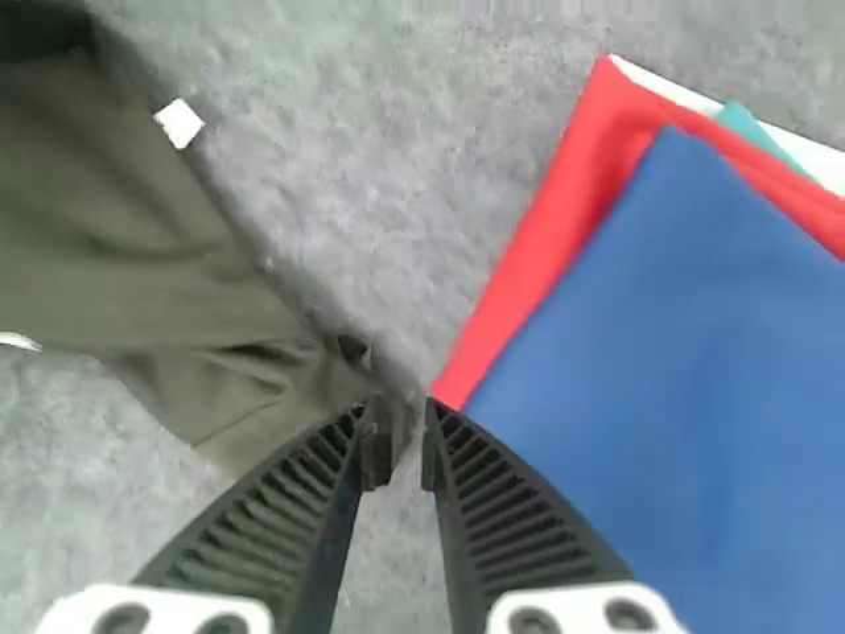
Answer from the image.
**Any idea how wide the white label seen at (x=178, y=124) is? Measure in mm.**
I'd estimate 17 millimeters.

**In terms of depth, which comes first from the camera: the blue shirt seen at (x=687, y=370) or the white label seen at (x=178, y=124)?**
The blue shirt, I think.

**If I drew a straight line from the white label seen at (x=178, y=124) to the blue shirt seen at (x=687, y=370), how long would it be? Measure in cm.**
Straight line: 21.5 centimeters.

